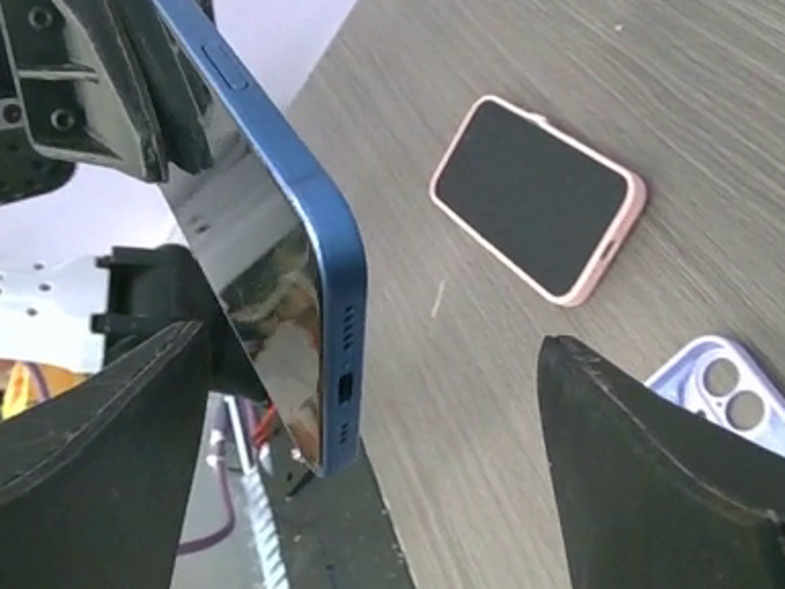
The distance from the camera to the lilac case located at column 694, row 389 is 337 mm.
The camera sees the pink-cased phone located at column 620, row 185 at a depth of 387 mm.
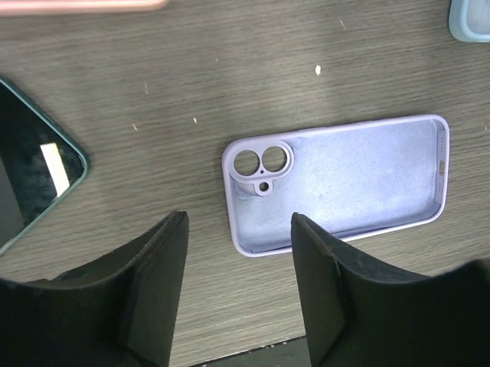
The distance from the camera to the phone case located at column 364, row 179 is 203 mm.
